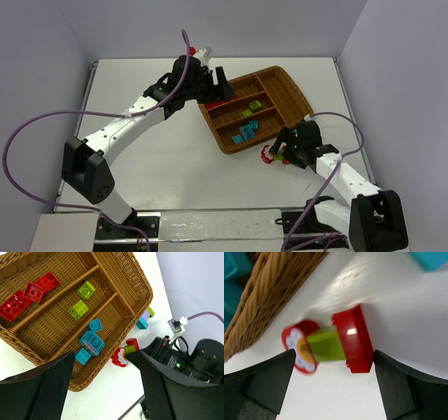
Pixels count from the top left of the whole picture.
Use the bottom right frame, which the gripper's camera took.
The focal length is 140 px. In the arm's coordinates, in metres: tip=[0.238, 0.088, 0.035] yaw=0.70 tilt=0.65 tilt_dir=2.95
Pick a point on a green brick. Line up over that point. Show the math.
Green brick: pixel (327, 344)
Going straight down, the gripper lands at: (333, 352)
Gap right in the picture ≈ -0.003 m
Gap up in the picture ≈ 0.012 m
Picture right, in the arm's axes = (cos(yaw), sin(yaw)) = (cos(0.70), sin(0.70)) = (0.765, 0.644)
Picture up, in the arm's axes = (-sin(yaw), cos(yaw)) = (-0.644, 0.765)
Move = gap right × picture right + gap up × picture up = -0.003 × (0.765, 0.644) + 0.012 × (-0.644, 0.765) = (-0.010, 0.007) m
New position = tip + move = (0.238, 0.088) + (-0.010, 0.007) = (0.228, 0.095) m
Length of the move = √((-0.010)² + 0.007²) = 0.012 m
Lined up before moving (within 0.02 m)? 0.012 < 0.02, so yes
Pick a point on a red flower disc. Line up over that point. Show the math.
Red flower disc: pixel (299, 346)
Going straight down, the gripper lands at: (333, 352)
Gap right in the picture ≈ -0.039 m
Gap up in the picture ≈ 0.002 m
Picture right, in the arm's axes = (cos(yaw), sin(yaw)) = (cos(0.70), sin(0.70)) = (0.765, 0.644)
Picture up, in the arm's axes = (-sin(yaw), cos(yaw)) = (-0.644, 0.765)
Move = gap right × picture right + gap up × picture up = -0.039 × (0.765, 0.644) + 0.002 × (-0.644, 0.765) = (-0.031, -0.024) m
New position = tip + move = (0.238, 0.088) + (-0.031, -0.024) = (0.207, 0.064) m
Length of the move = √((-0.031)² + (-0.024)²) = 0.039 m
Lined up before moving (within 0.02 m)? 0.039 ≥ 0.02, so no
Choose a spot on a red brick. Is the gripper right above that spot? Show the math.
Red brick: pixel (355, 339)
Going straight down, the gripper lands at: (333, 352)
Gap right in the picture ≈ 0.026 m
Gap up in the picture ≈ 0.024 m
Picture right, in the arm's axes = (cos(yaw), sin(yaw)) = (cos(0.70), sin(0.70)) = (0.765, 0.644)
Picture up, in the arm's axes = (-sin(yaw), cos(yaw)) = (-0.644, 0.765)
Move = gap right × picture right + gap up × picture up = 0.026 × (0.765, 0.644) + 0.024 × (-0.644, 0.765) = (0.004, 0.035) m
New position = tip + move = (0.238, 0.088) + (0.004, 0.035) = (0.242, 0.123) m
Length of the move = √(0.004² + 0.035²) = 0.035 m
Lined up (within 0.02 m)? 0.035 ≥ 0.02, so no
